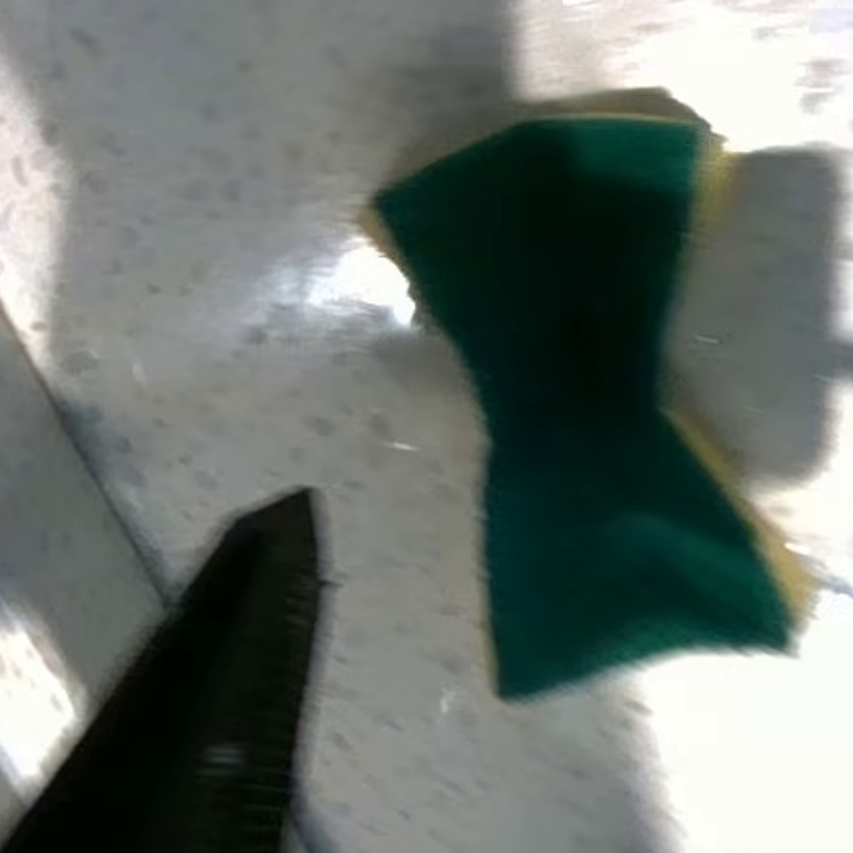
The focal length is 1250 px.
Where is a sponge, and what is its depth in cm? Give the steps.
Position in the image: (584, 460)
Edges: (533, 109), (643, 663)
Size in the image = sqrt((643 - 533)^2 + (663 - 109)^2) = 565 px
Physical size ≈ 9.3 cm
Depth = focal length * physical size / size in the image = 1250 * 9.3 / 565 = 20.6 cm
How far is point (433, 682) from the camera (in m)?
0.244
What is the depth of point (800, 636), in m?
0.239
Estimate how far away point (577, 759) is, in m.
0.251
